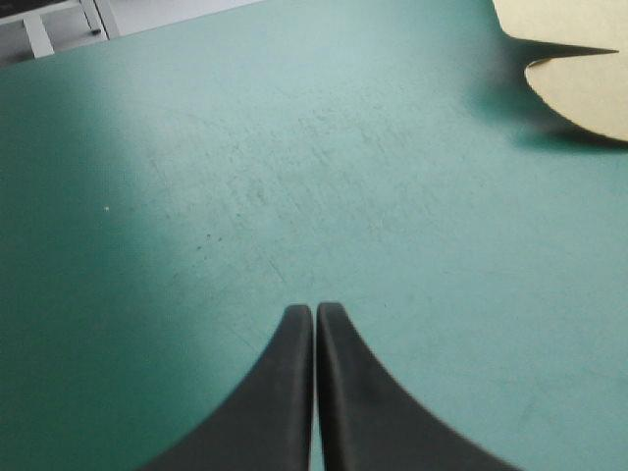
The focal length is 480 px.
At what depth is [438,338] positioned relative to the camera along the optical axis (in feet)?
0.99

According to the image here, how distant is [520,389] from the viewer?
0.905 feet

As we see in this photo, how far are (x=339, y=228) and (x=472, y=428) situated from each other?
0.552 feet

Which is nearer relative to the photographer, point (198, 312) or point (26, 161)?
point (198, 312)

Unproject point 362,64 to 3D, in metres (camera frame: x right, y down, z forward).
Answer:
(0.061, -0.171, 0.565)

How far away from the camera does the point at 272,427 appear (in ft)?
0.22

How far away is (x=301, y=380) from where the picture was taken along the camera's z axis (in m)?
0.08

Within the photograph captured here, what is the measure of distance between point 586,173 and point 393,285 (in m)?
0.20

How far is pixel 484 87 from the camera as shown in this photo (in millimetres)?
504

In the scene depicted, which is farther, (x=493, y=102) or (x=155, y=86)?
(x=155, y=86)

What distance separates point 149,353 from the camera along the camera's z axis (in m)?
0.31

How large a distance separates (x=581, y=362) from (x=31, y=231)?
1.358ft

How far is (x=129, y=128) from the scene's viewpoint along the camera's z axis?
0.51m

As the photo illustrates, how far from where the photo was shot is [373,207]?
0.39 meters

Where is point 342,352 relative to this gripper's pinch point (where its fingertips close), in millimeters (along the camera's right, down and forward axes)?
(5, -5, -29)

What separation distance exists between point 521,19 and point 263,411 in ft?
1.68

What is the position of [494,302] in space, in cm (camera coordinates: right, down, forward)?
(12.0, 6.0, 31.8)

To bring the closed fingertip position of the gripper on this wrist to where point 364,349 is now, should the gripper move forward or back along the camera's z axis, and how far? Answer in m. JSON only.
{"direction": "back", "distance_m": 0.027}

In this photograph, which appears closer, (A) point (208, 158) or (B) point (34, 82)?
(A) point (208, 158)

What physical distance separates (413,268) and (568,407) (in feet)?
0.40

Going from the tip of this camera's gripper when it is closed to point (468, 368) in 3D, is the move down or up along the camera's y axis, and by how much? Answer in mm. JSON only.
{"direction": "down", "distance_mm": 61}

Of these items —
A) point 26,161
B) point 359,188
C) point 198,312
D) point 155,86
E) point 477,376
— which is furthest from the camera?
point 155,86

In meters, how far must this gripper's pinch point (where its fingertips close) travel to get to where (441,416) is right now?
0.18

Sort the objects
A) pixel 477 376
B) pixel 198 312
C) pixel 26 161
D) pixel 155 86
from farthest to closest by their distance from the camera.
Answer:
pixel 155 86 → pixel 26 161 → pixel 198 312 → pixel 477 376

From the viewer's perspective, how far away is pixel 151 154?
472 millimetres

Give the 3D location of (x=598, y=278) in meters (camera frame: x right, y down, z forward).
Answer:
(0.191, 0.044, 0.325)

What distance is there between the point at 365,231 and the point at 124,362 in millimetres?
191
